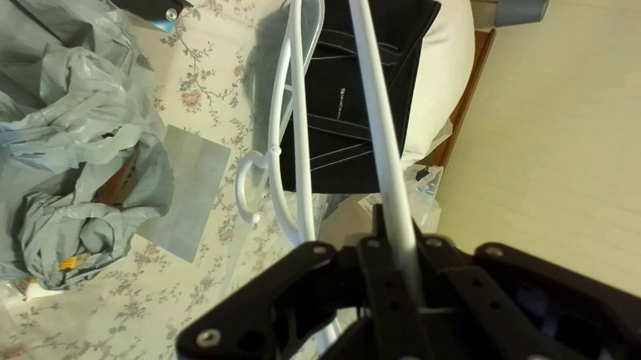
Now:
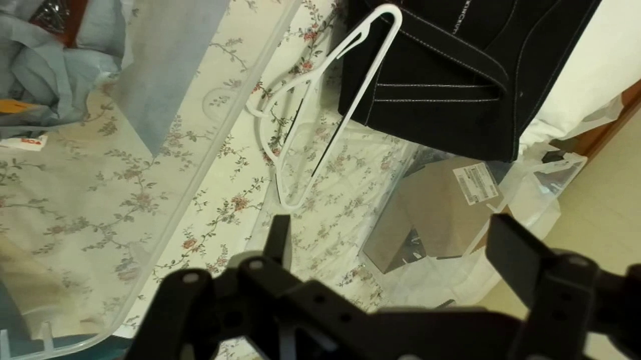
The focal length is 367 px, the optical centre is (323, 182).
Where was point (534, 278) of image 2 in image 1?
on the gripper
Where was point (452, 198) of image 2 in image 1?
[365, 223]
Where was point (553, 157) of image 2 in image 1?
[422, 173]
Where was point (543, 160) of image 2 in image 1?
[416, 178]
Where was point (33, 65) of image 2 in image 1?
[99, 228]
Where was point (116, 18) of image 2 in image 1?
[158, 183]
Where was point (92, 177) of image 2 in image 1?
[94, 301]
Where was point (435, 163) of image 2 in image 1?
[344, 200]
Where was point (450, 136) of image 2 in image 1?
[353, 182]
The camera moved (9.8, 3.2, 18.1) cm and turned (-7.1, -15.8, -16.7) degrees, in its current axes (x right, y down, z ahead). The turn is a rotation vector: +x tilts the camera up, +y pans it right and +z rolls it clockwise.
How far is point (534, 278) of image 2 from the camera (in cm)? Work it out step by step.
Match in image 1: it moves with the camera, so can't triangulate
Estimated depth ≈ 12.7 cm
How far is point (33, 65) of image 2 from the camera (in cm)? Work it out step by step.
Match in image 1: (99, 228)
Lens distortion: small
Without the rotation = (99, 228) rotated by (7.1, 15.8, 16.7) degrees = (222, 135)
Disparity in x = 222 − 33 = 189 px
Pixels from centre = 222 − 323 = -101 px
Depth = (focal length × move right − pixels from centre × move ahead) / disparity = (367 × 9.8 − (-101) × 18.1) / 189 = (3596.6 − (-1828.1)) / 189 = 5424.7 / 189 = 28.7 cm
